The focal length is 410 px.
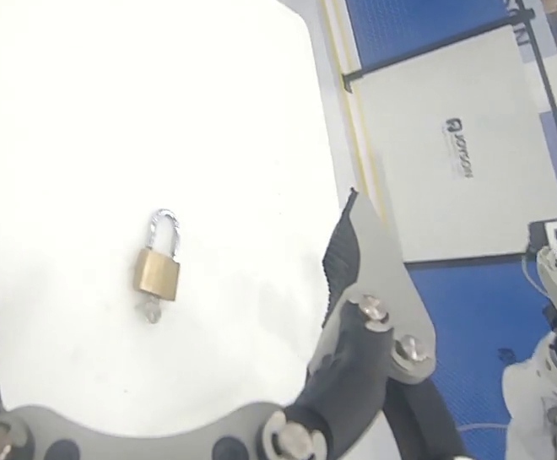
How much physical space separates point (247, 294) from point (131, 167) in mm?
211

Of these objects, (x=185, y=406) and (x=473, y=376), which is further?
(x=473, y=376)

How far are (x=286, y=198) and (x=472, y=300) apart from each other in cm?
275.0

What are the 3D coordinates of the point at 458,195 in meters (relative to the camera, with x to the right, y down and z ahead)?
(1.136, -0.235, 2.973)

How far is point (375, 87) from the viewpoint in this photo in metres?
3.09

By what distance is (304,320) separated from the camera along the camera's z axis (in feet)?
1.97

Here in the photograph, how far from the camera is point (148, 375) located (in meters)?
0.33

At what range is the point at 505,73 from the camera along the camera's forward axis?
273.7 centimetres

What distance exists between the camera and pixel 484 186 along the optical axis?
9.495 ft

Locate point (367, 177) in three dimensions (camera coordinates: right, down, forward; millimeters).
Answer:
(636, -390, 3213)

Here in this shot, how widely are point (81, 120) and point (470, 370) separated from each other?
321.3 centimetres

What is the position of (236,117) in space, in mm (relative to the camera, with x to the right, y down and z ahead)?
(-48, -137, 494)

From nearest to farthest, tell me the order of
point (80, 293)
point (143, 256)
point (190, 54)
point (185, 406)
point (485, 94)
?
1. point (80, 293)
2. point (143, 256)
3. point (185, 406)
4. point (190, 54)
5. point (485, 94)

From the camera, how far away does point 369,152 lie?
3191 millimetres

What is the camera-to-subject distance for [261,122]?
0.55m

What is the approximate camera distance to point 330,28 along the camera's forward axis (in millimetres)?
3135

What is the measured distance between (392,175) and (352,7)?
1.28 m

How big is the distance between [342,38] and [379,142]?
82.9cm

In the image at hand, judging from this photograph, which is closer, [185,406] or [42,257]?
[42,257]

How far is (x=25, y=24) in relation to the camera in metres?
0.24

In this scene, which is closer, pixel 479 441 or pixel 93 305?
pixel 93 305

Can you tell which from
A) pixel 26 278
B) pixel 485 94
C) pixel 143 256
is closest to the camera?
pixel 26 278

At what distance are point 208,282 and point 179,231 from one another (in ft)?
0.22
